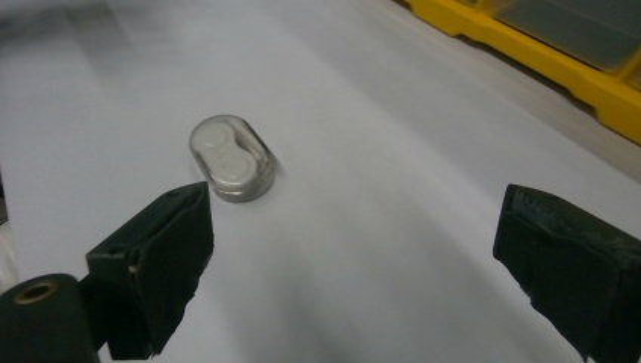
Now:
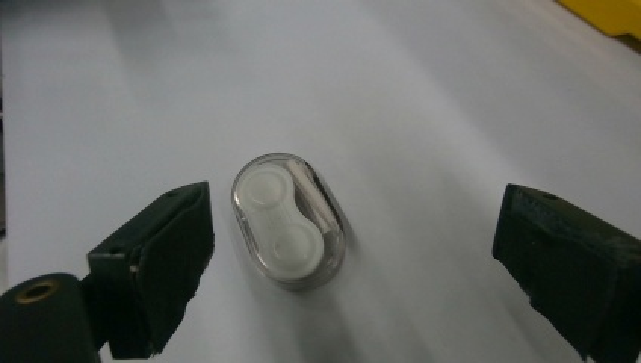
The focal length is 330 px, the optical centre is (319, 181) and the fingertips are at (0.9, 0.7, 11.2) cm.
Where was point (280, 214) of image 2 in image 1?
[225, 150]
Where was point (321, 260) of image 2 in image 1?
[255, 175]
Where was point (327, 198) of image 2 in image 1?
[258, 138]
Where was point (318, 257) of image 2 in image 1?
[252, 172]
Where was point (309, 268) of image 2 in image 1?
[246, 179]
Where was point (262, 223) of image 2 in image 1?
[212, 156]
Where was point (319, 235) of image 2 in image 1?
[254, 160]
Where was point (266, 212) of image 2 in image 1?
[215, 149]
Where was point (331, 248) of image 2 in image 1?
[262, 167]
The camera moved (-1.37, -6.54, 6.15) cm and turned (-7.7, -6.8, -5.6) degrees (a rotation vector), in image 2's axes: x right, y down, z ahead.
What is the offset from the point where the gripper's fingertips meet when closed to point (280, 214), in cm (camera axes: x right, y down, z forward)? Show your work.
Match in image 1: (225, 150)
Lens distortion: small
With the camera's turn undone = (225, 150) rotated by (7.7, 6.8, 5.6) degrees = (270, 99)
Shift in y = 99 - 214 = -115 px
Pixels from centre = 99 - 181 = -82 px
Depth = (focal length · move down - pixels from centre · move ahead) / shift = (330 · (-6.54) - (-82) · 6.15) / (-115) = (-2158.2 - (-504.3)) / (-115) = -1653.9 / (-115) = 14.4 cm
Right of the camera = (x - centre x) · depth / focal length = (280 - 319) · 14.4 / 330 = -1.7 cm
Down from the camera = (y - centre y) · depth / focal length = (214 - 181) · 14.4 / 330 = 1.4 cm
From the fingertips = (right, down, depth) - fingertips = (-1.7, 1.4, 14.4) - (0.9, 0.7, 11.2) = (-2.6, 0.7, 3.2) cm
Between the fingers? no
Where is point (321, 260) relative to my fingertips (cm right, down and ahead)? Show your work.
Match in image 1: (255, 175)
Lens distortion: small
With the camera's turn undone = (255, 175) rotated by (7.7, 6.8, 5.6) degrees = (297, 126)
Shift in y = 126 - 260 = -134 px
Pixels from centre = 126 - 181 = -55 px
Depth = (focal length · move down - pixels from centre · move ahead) / shift = (330 · (-6.54) - (-55) · 6.15) / (-134) = (-2158.2 - (-338.25)) / (-134) = -1819.95 / (-134) = 13.6 cm
Right of the camera = (x - centre x) · depth / focal length = (321 - 319) · 13.6 / 330 = 0.1 cm
Down from the camera = (y - centre y) · depth / focal length = (260 - 181) · 13.6 / 330 = 3.3 cm
From the fingertips = (right, down, depth) - fingertips = (0.1, 3.3, 13.6) - (0.9, 0.7, 11.2) = (-0.8, 2.6, 2.4) cm
Between the fingers? no
